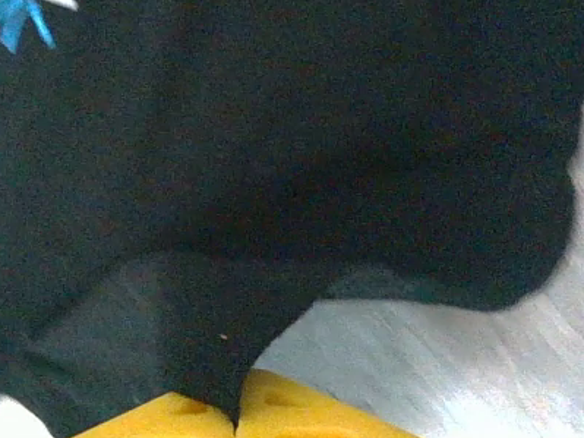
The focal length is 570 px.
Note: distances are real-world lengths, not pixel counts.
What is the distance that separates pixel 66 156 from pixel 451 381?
0.533 feet

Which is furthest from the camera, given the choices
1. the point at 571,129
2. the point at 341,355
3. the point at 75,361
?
the point at 75,361

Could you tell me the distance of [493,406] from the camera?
17.4 centimetres

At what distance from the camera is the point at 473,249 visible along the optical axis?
16.9 centimetres

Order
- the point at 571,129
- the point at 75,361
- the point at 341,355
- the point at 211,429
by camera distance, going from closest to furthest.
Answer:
the point at 211,429 < the point at 571,129 < the point at 341,355 < the point at 75,361

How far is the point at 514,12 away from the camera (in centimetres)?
16.3

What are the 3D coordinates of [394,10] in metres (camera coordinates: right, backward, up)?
(0.031, -0.174, 0.063)

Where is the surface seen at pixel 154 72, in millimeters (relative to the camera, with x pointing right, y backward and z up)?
(-51, -203, 54)

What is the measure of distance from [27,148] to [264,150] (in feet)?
0.358

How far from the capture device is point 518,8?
0.162 m

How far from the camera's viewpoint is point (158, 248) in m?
0.210

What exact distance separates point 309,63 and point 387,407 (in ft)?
0.366

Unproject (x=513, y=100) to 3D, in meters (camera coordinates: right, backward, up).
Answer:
(0.061, -0.163, 0.033)

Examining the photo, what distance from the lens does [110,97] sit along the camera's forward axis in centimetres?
21.2

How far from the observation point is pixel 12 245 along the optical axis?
9.30 inches

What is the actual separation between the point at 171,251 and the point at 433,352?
9.5 cm

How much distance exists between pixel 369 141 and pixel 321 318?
5.9 cm

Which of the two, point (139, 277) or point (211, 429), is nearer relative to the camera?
point (211, 429)

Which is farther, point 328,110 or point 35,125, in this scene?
point 35,125

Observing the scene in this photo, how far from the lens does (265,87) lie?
0.621 feet

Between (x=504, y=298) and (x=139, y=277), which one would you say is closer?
(x=504, y=298)

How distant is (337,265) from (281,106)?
0.180 ft

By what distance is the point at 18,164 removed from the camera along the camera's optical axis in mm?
232
